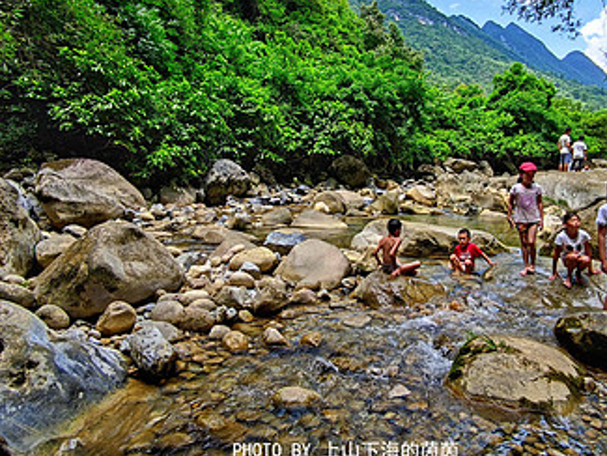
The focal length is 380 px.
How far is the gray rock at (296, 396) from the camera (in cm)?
285.7
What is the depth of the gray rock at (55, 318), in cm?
359.1
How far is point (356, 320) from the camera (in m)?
4.38
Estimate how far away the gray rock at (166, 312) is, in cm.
398.8
